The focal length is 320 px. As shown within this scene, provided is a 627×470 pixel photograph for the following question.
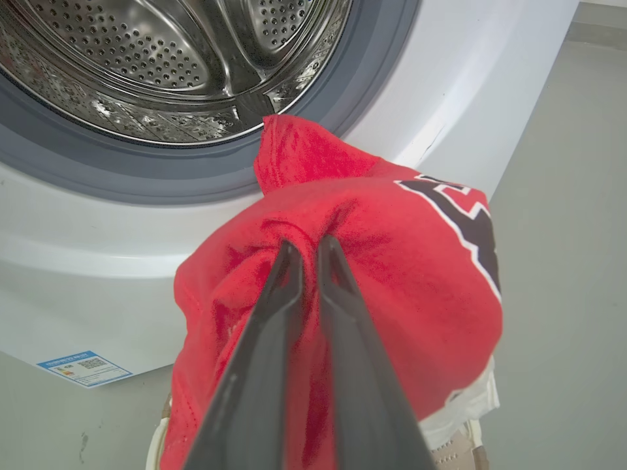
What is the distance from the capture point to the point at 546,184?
696 millimetres

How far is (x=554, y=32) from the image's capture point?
24.1cm

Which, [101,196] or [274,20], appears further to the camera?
[274,20]

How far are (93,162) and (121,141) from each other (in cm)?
6.9

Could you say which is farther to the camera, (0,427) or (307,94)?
(0,427)

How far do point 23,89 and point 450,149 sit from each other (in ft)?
1.25

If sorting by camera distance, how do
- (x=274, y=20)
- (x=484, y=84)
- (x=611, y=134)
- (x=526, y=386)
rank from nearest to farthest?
(x=484, y=84), (x=526, y=386), (x=274, y=20), (x=611, y=134)

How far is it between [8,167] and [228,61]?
47.0cm

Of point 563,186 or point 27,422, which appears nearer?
point 27,422

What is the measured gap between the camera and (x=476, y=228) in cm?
12.0

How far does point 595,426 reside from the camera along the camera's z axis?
0.40m

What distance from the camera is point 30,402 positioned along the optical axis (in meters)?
0.49

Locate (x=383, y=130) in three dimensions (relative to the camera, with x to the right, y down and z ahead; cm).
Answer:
(6.5, -9.7, 29.3)

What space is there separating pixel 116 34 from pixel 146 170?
1.315 feet

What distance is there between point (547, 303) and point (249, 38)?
703 millimetres

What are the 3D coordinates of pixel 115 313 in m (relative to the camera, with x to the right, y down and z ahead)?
(-0.216, 0.085, 0.354)

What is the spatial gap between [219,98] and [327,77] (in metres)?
0.39

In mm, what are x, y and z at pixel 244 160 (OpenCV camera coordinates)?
(-65, -71, 302)

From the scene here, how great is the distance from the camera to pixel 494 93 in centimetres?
27.1

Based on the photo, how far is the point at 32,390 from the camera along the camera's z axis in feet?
1.65

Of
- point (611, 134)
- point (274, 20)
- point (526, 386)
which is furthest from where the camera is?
point (611, 134)

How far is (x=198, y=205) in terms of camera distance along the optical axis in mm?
302

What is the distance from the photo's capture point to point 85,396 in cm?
49.4
